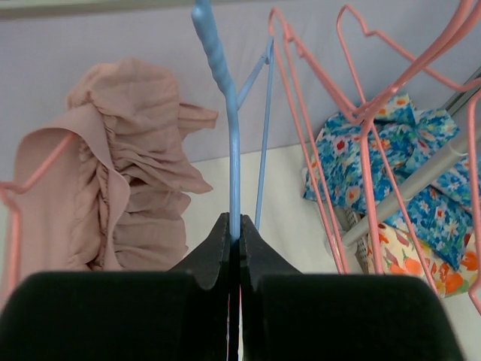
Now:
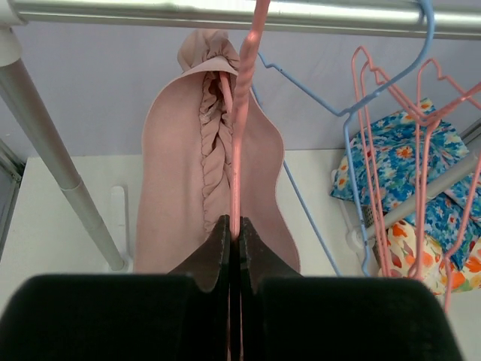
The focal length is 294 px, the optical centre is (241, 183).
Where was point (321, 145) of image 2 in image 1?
[287, 141]
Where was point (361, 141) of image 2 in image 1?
[331, 132]
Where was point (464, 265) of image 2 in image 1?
[461, 264]
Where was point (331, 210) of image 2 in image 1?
[306, 215]
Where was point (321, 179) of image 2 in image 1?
[291, 180]
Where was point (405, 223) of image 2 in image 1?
[385, 227]
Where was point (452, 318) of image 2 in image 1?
[454, 322]
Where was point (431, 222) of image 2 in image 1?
[415, 221]
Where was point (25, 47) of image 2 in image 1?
out of view
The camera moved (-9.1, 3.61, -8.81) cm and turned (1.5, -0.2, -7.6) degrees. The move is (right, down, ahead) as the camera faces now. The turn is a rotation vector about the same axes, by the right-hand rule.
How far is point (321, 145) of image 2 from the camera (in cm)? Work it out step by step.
Same point in image 1: (287, 141)
Lens distortion: small
Without the rotation = (287, 141) rotated by (-1.5, 0.2, 7.6) degrees = (293, 155)
Disparity in x = 293 − 321 = -28 px
Pixels from centre = 293 − 241 = 52 px
Depth = (focal length × move right − pixels from centre × move ahead) ÷ disparity = (294 × (-9.1) − 52 × (-8.81)) ÷ (-28) = (-2675.4 − (-458.12)) ÷ (-28) = -2217.28 ÷ (-28) = 79.2 cm
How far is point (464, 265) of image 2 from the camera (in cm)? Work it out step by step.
Same point in image 1: (461, 264)
Lens distortion: small
Without the rotation = (461, 264) rotated by (-1.5, 0.2, 7.6) degrees = (451, 301)
Disparity in y = 301 − 265 = 36 px
Pixels from centre = 301 − 183 = 118 px
Depth = (focal length × move down − pixels from centre × move ahead) ÷ disparity = (294 × 3.61 − 118 × (-8.81)) ÷ 36 = (1061.34 − (-1039.58)) ÷ 36 = 2100.92 ÷ 36 = 58.4 cm
